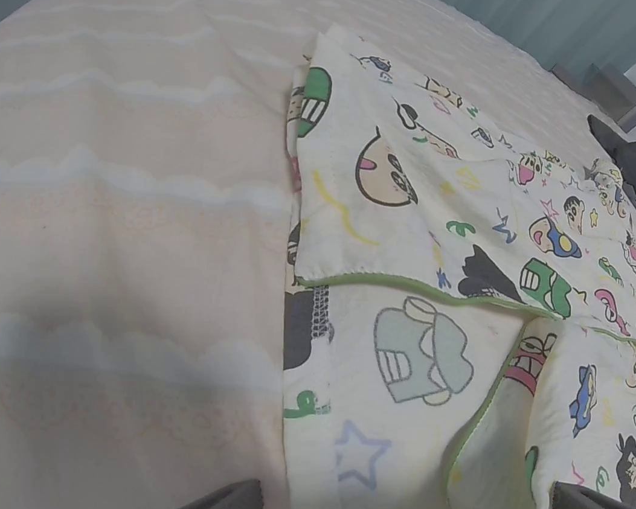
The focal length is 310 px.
What depth does the camera see the spot at 360,327 at in cm? Leave out the unit. 11.5
Depth reading at the spot at 400,307 in cm? Leave out the unit. 12.1
Please report the distance between the lens and the spot at 340,178. In cm, please. Leave out the unit. 14.6
Say the depth of the spot at 461,294. In cm, please. Leave out the unit. 13.0
What's the range from the camera to the spot at 405,71 in cm? Leave out the unit. 26.0
How far is the spot at 342,144 from where the picture was taken in cm? Leave out the unit. 15.6
Checking: how far is the spot at 466,144 from my camera right now in cm? Leave out the unit. 23.5
How far from the spot at 461,294 is the spot at 405,71 in cm? Leave out the unit. 22.3
